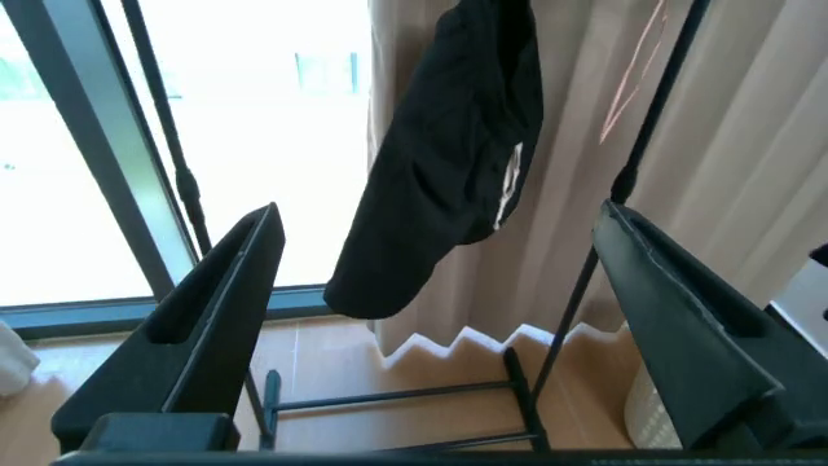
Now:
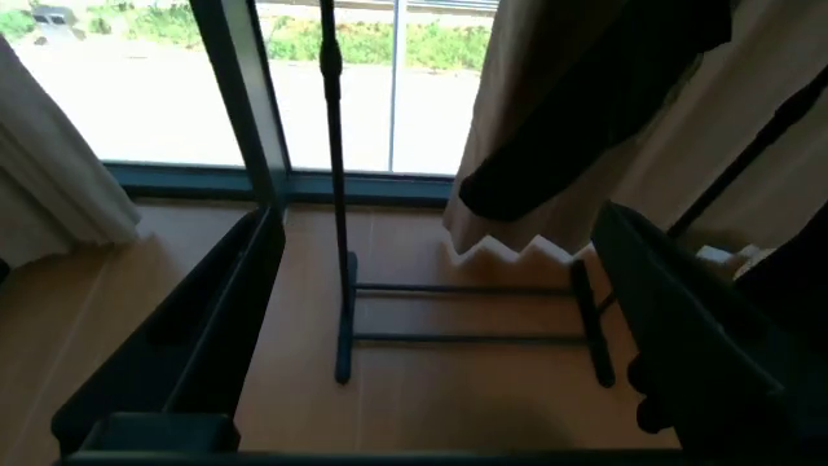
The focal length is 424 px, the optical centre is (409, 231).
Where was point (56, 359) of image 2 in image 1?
out of view
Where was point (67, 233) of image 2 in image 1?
out of view
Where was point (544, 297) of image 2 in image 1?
[479, 391]
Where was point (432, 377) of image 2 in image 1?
out of view
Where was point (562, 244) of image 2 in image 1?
[489, 332]
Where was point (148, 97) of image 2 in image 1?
[53, 236]
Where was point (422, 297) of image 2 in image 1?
[350, 409]
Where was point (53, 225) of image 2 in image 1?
out of view
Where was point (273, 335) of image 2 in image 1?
out of view
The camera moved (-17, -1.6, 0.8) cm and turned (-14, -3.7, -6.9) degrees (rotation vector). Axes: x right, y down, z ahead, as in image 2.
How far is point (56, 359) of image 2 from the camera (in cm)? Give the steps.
Same point in image 1: out of view, so can't triangulate
Depth: about 109.7 cm
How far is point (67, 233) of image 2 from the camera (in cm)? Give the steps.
Same point in image 1: out of view, so can't triangulate
Depth: about 126.9 cm
